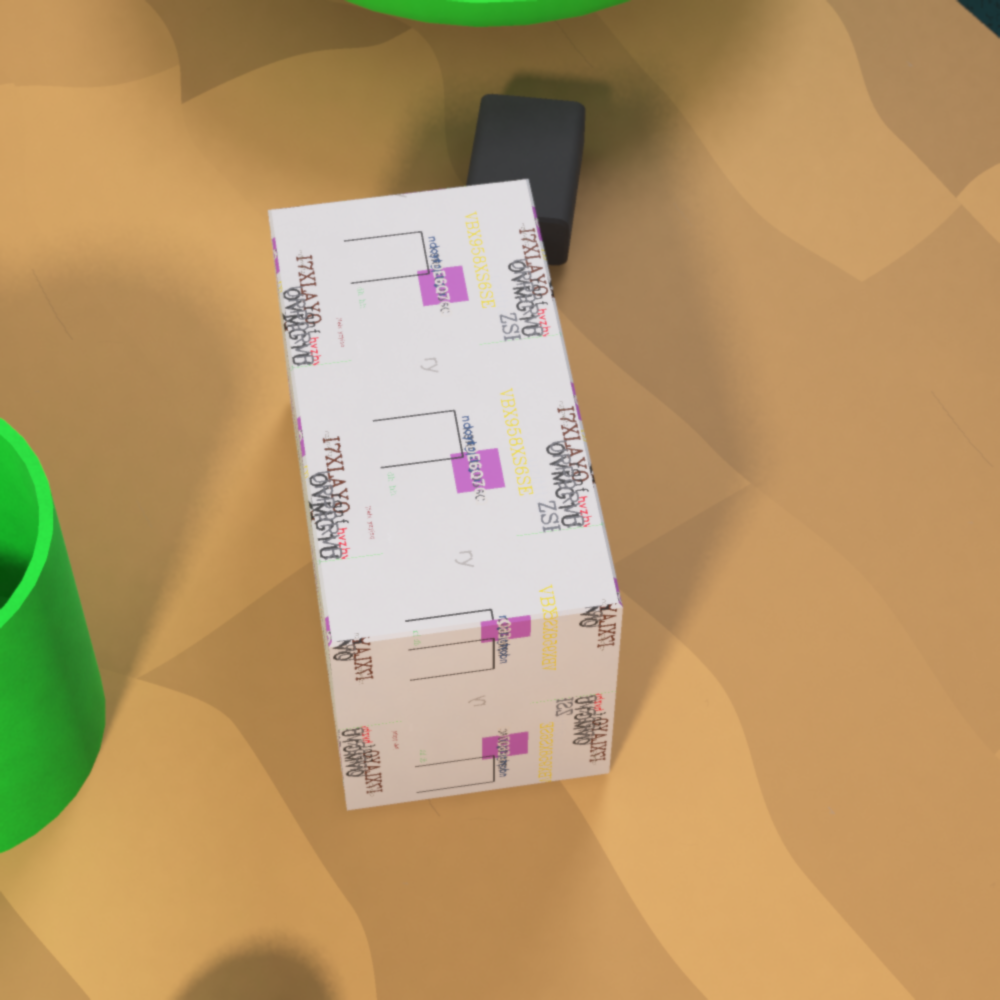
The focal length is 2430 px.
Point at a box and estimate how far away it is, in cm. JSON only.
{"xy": [446, 495], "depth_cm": 53.2}
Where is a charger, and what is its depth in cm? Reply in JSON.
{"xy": [536, 155], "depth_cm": 66.4}
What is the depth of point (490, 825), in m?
0.572
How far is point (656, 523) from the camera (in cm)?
62.0
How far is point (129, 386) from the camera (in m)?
0.644
